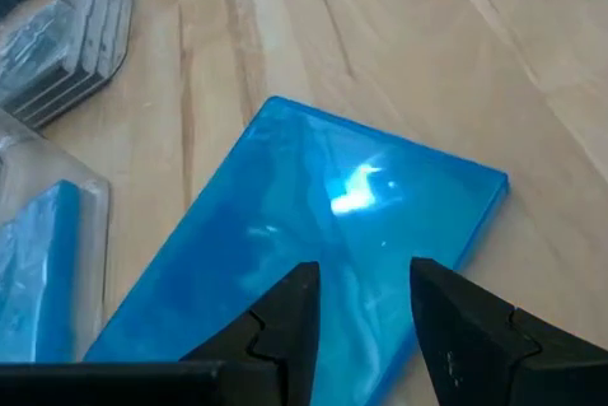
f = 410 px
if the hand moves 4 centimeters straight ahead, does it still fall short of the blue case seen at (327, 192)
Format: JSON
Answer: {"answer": true}
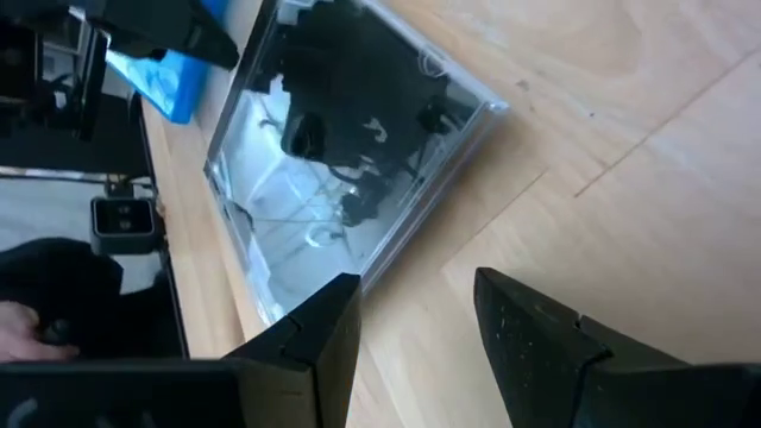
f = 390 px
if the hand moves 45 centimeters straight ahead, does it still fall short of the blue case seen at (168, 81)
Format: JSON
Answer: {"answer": false}
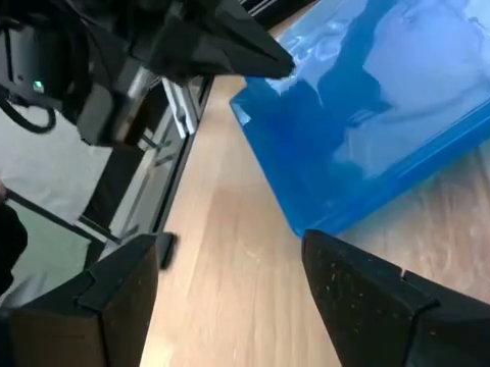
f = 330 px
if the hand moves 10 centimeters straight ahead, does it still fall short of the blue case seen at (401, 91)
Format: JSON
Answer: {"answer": false}
